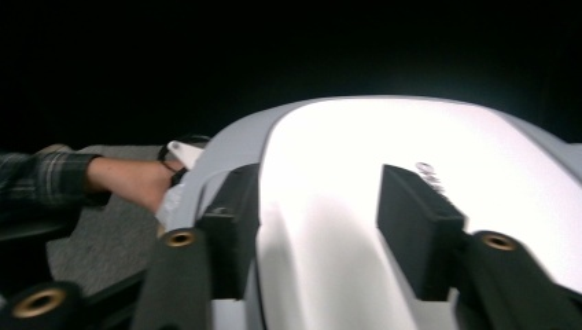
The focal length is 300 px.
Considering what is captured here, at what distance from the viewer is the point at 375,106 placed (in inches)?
7.46

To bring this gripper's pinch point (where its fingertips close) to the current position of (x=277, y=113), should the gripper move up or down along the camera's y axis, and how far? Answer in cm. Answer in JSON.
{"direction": "up", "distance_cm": 3.8}

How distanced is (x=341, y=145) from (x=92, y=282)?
1237mm

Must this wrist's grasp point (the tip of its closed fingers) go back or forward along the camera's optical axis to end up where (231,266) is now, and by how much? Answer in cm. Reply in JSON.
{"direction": "back", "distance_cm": 4.1}

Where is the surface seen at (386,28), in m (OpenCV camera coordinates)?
(0.318, -0.452, 0.984)

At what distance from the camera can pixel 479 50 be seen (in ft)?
3.651

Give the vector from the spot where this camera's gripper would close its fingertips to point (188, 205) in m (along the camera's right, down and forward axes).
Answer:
(-0.056, 0.012, 0.026)

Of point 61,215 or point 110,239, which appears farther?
point 110,239

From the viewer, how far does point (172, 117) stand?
1.189 m

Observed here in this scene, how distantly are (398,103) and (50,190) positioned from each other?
15.51 inches

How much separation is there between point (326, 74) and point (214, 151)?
98.2 centimetres

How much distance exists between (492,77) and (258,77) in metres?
0.940

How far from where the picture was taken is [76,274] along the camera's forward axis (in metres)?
1.083

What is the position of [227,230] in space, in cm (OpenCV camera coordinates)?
(-1.5, 1.5, 6.9)

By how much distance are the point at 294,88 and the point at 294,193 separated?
1.006m

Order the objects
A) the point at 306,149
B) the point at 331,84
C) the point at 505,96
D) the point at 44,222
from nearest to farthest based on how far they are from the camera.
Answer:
1. the point at 306,149
2. the point at 44,222
3. the point at 331,84
4. the point at 505,96

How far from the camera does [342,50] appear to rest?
3.344 ft

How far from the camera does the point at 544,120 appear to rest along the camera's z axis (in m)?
1.377

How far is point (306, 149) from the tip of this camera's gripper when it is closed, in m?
0.059

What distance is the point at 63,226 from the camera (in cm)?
37.3

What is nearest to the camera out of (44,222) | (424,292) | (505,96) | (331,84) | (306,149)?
(424,292)

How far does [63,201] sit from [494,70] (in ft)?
4.694

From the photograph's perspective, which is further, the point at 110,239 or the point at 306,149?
the point at 110,239

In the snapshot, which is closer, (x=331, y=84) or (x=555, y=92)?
(x=331, y=84)

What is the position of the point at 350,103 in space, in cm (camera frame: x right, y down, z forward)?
(3.8, -3.9, 19.1)

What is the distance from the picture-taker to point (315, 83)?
1100 millimetres

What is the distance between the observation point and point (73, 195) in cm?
35.4
